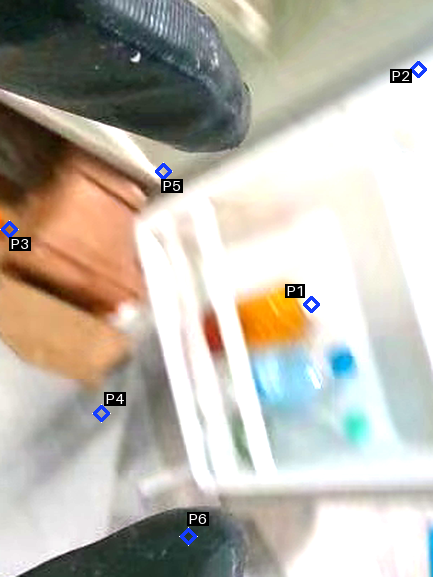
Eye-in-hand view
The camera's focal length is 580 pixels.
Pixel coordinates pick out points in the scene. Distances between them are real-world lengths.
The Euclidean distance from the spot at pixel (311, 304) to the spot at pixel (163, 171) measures 13.3 inches.
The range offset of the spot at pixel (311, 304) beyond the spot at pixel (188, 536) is 21.1 inches.
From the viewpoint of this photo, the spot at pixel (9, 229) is 36.0 inches away.
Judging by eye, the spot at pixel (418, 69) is 18.8 inches from the camera.
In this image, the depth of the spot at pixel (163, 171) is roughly 33.2 inches.
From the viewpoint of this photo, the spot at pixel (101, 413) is 38.0 inches away.
